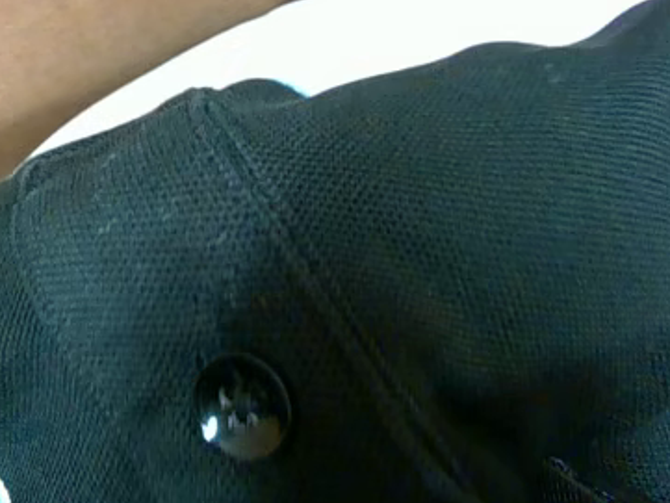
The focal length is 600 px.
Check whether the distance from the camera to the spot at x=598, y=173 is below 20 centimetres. Yes
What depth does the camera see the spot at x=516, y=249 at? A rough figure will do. About 9 centimetres
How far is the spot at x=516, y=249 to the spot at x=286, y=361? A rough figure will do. About 4 centimetres
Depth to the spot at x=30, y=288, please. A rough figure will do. About 9 centimetres
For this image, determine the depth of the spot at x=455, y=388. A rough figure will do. About 9 centimetres
